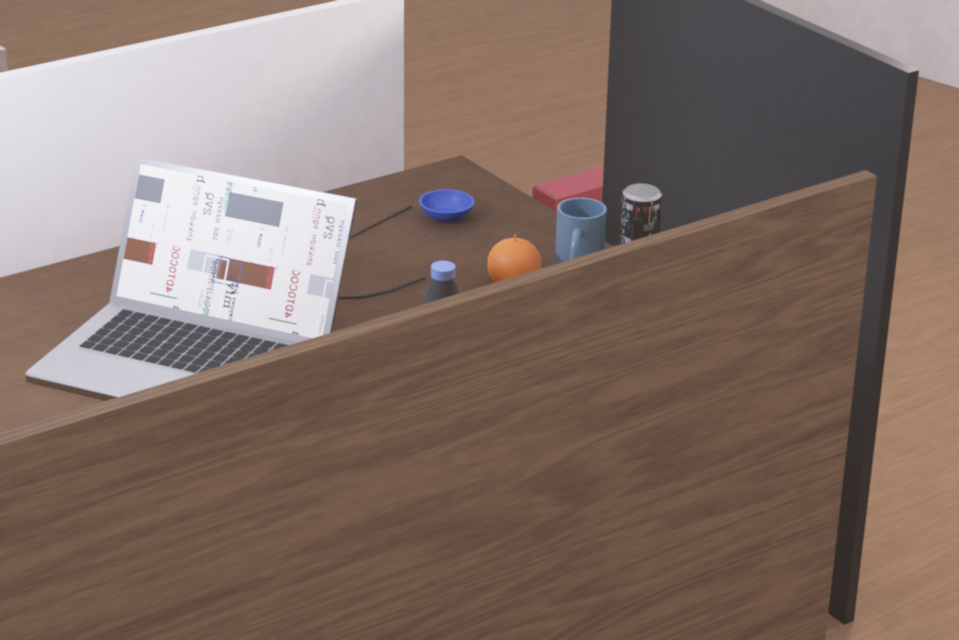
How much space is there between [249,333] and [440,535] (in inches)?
20.29

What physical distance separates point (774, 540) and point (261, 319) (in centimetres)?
71.9

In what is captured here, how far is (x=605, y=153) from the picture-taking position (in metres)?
3.591

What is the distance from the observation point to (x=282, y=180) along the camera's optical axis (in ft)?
11.332

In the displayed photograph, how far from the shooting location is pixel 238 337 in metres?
2.847

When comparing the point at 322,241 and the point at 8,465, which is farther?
the point at 322,241

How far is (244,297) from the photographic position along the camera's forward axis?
2.866m

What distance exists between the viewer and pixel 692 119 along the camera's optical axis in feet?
11.087

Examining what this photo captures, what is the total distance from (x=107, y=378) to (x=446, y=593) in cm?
54.1

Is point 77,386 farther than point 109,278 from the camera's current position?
No

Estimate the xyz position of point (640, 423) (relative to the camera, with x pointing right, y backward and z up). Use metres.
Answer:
(0.188, -2.588, -0.121)

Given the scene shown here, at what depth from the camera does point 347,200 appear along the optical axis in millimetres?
2822

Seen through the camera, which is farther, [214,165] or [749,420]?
[214,165]

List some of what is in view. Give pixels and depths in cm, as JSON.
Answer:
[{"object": "bowl", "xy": [446, 204], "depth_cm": 322.6}]

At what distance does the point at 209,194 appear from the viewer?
2886mm

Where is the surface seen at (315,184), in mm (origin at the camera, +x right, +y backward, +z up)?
(-259, -3495, 214)

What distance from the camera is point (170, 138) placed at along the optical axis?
10.833ft

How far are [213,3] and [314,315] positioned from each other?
3.098 metres
